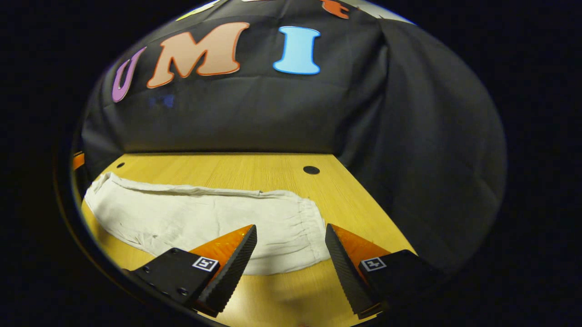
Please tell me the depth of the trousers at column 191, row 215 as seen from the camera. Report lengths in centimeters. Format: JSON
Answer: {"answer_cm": 21.5}
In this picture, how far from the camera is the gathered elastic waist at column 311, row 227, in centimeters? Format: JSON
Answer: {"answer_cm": 23.8}
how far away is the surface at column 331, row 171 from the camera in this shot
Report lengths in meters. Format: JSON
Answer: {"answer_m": 0.469}
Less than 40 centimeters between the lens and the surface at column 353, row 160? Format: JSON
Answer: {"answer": false}
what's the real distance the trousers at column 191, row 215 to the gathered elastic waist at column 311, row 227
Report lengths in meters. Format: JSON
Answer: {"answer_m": 0.229}
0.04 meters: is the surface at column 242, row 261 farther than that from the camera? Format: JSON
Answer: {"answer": true}
